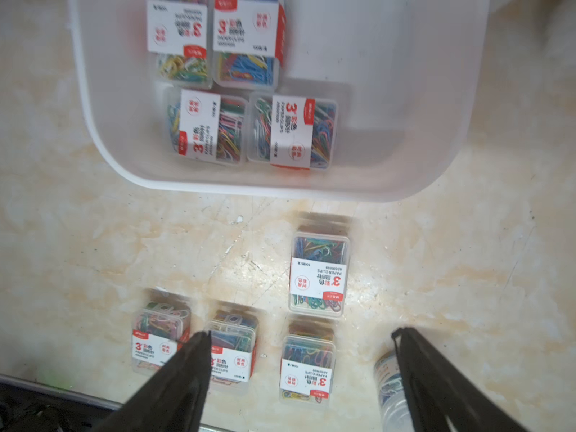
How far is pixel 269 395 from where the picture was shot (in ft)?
0.917

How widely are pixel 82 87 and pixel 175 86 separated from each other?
0.059m

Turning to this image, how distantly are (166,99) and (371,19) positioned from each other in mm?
173

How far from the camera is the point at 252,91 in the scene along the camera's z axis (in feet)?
0.633

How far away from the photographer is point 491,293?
21.3 cm

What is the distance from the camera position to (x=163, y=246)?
26.2cm

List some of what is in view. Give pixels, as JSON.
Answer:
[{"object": "storage box", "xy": [254, 188]}]

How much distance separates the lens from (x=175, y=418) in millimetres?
80

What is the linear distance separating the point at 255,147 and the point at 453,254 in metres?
0.198

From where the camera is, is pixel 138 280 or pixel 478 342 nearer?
pixel 478 342

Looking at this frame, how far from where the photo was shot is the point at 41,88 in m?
0.248

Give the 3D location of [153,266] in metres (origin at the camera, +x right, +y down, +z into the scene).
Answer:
(-0.142, 0.050, 0.269)

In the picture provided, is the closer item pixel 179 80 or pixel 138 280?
pixel 179 80

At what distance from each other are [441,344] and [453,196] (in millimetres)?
138

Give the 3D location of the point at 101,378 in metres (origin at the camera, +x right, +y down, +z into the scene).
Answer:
(-0.228, 0.186, 0.315)

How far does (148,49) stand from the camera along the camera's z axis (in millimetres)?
204

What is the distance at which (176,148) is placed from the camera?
0.207 meters

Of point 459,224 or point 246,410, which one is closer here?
point 459,224
